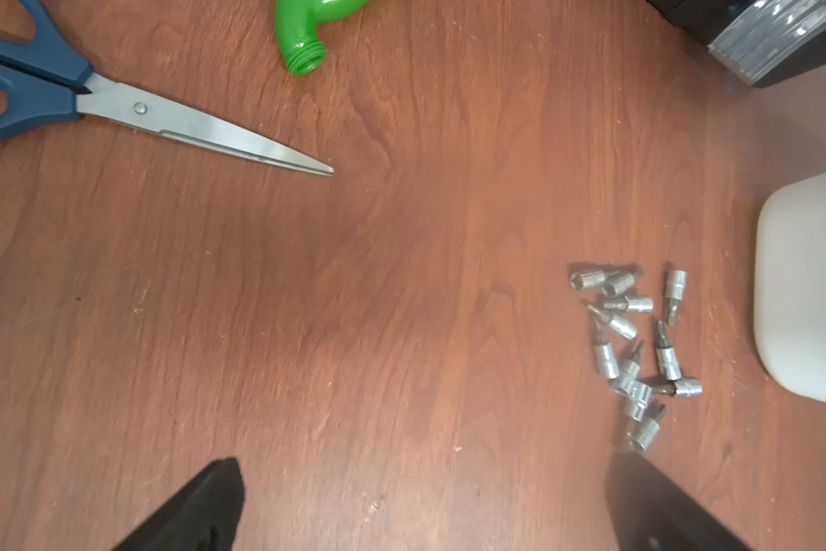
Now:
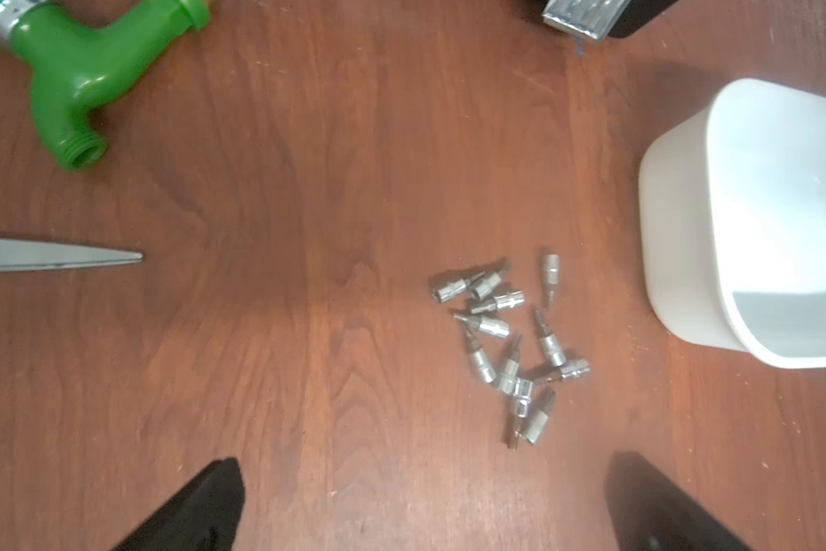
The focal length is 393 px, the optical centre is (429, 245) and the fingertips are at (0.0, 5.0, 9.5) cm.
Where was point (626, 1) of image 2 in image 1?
[790, 50]
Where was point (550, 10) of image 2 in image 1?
[716, 42]
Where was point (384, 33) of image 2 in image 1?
[561, 27]
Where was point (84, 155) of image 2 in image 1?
[309, 62]
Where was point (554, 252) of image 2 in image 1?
[681, 269]
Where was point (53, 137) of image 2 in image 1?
[291, 38]
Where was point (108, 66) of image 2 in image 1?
out of view
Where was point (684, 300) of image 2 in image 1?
[802, 346]
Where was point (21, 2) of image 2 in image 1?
out of view
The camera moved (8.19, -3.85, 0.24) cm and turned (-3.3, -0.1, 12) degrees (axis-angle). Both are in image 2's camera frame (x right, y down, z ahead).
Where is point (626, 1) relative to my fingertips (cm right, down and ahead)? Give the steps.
Same point in image 1: (790, 50)
Lens distortion: small
Corrected for the turn = (790, 50) rotated by (3.3, 0.1, -12) degrees = (752, -54)
Disparity in x = 752 - 626 = 126 px
Pixels from centre = 752 - 429 = 323 px
Depth = (focal length · move right - pixels from centre · move ahead) / disparity = (393 · 8.19 - 323 · 0.24) / 126 = (3218.67 - 77.52) / 126 = 3141.15 / 126 = 24.9 cm
Right of the camera ≈ 12.5 cm
Down from the camera ≈ -14.5 cm
Offset = (right, down, depth) - fingertips = (12.5, -14.5, 24.9) - (0.0, 5.0, 9.5) = (12.5, -19.5, 15.4) cm
Between the fingers? no
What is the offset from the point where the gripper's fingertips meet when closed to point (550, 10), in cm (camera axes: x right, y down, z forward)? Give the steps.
Same point in image 1: (716, 42)
Lens distortion: small
Corrected for the turn = (716, 42) rotated by (3.3, 0.1, -12) degrees = (675, -46)
Disparity in x = 675 - 550 = 125 px
Pixels from centre = 675 - 429 = 246 px
Depth = (focal length · move right - pixels from centre · move ahead) / disparity = (393 · 8.19 - 246 · 0.24) / 125 = (3218.67 - 59.04) / 125 = 3159.63 / 125 = 25.3 cm
Right of the camera ≈ 7.8 cm
Down from the camera ≈ -14.2 cm
Offset = (right, down, depth) - fingertips = (7.8, -14.2, 25.3) - (0.0, 5.0, 9.5) = (7.8, -19.2, 15.8) cm
Between the fingers? no
